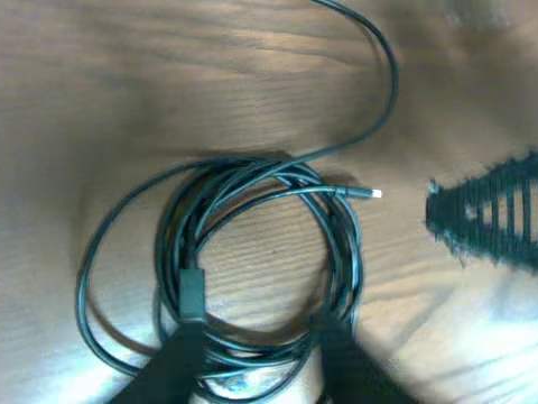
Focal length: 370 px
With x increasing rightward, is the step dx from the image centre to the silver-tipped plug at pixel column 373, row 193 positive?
yes
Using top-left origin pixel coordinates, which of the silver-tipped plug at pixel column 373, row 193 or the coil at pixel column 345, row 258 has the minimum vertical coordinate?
the silver-tipped plug
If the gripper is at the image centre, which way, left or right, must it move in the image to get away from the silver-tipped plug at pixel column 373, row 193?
left
